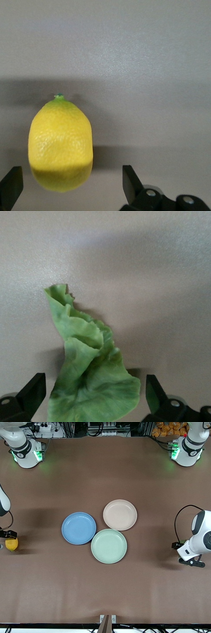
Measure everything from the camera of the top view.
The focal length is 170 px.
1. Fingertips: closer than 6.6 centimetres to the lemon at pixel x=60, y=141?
yep
